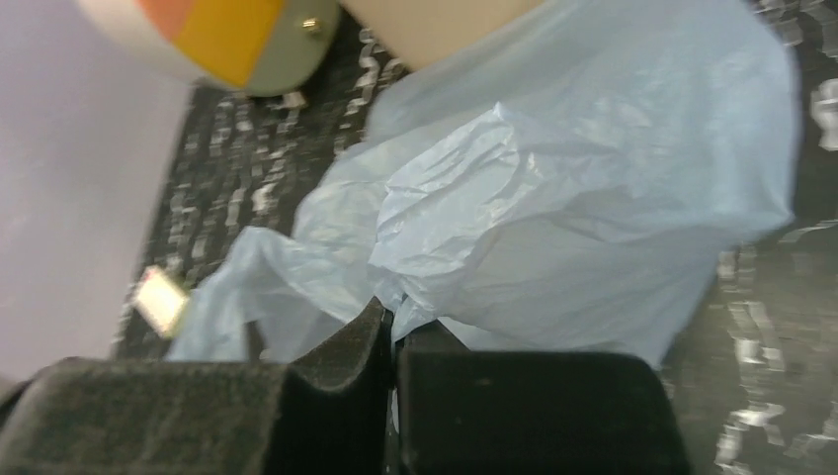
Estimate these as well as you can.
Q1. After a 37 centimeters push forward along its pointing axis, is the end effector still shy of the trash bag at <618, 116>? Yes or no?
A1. No.

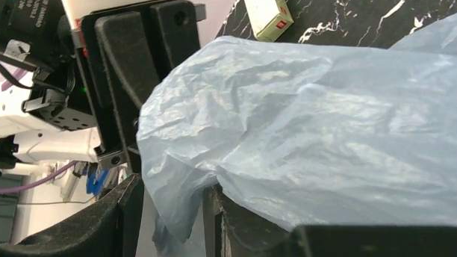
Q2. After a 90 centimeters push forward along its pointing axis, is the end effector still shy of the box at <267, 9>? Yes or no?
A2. No.

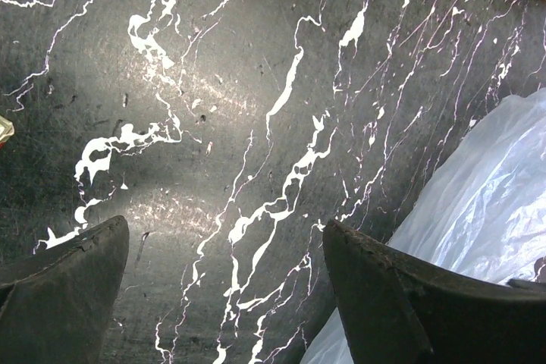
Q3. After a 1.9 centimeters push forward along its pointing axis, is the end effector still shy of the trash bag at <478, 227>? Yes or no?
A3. Yes.

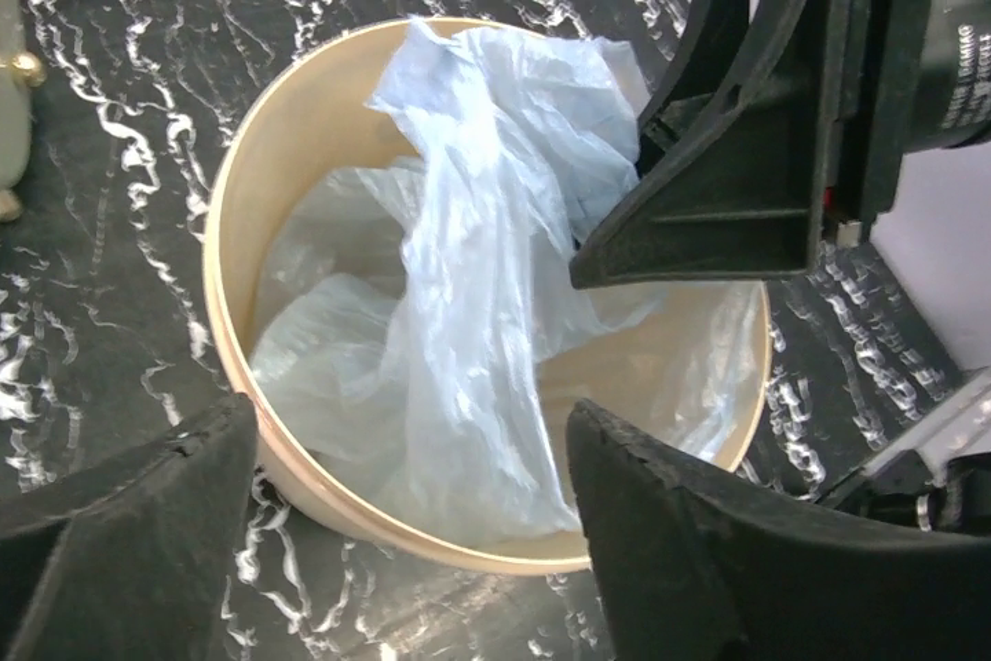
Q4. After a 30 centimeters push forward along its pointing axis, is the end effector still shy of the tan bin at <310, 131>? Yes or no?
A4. No.

